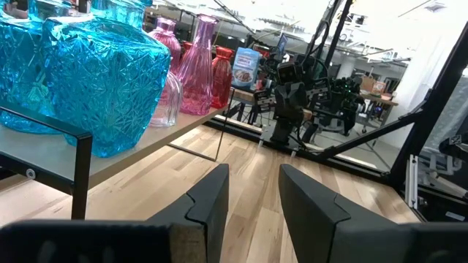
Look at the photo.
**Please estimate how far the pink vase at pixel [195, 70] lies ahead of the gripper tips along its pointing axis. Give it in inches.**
11.0 in

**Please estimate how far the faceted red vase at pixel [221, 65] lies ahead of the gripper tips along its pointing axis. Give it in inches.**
13.4 in

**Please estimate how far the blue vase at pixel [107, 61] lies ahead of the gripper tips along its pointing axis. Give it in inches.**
2.5 in

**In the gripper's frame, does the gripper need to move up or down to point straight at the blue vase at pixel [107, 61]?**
up

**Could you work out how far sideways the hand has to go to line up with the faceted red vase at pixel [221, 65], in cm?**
3.6 cm to the left

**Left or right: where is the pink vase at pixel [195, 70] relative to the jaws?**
left

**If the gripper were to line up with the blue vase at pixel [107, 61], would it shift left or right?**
left

